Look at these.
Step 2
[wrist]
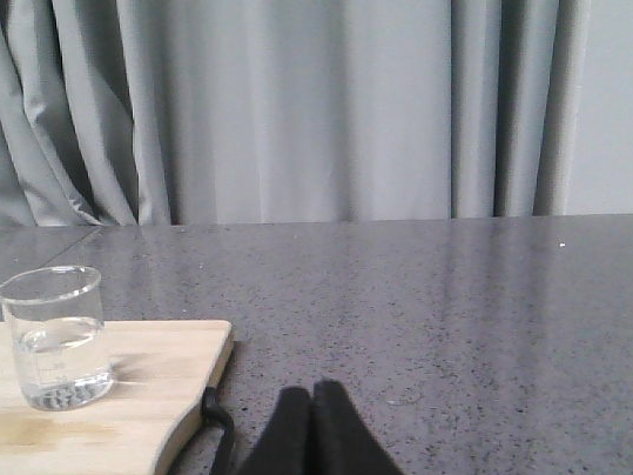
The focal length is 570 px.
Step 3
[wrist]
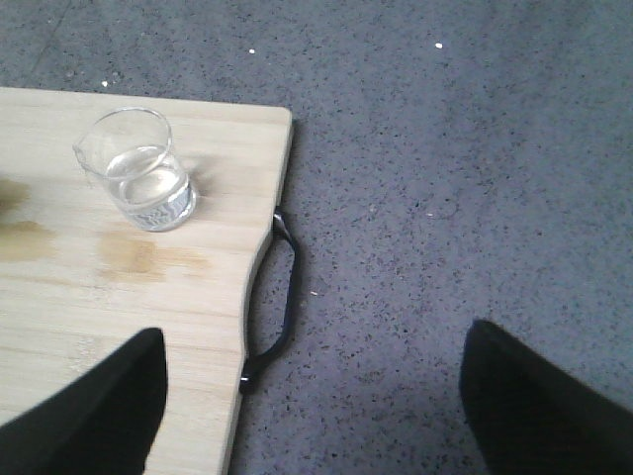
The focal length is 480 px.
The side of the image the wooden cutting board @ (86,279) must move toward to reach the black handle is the right.
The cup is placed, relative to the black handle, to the left in this shot.
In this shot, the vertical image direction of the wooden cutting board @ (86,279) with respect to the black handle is up.
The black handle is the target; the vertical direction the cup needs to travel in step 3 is down.
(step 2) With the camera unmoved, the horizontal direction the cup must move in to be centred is right.
